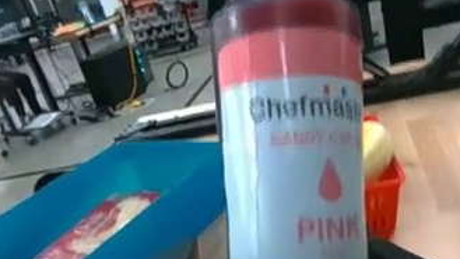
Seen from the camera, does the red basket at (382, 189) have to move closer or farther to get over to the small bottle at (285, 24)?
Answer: closer
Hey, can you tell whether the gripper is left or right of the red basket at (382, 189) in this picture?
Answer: left
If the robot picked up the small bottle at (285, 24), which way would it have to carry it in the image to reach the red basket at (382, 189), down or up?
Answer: down
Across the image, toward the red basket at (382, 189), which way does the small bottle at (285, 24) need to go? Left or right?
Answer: right
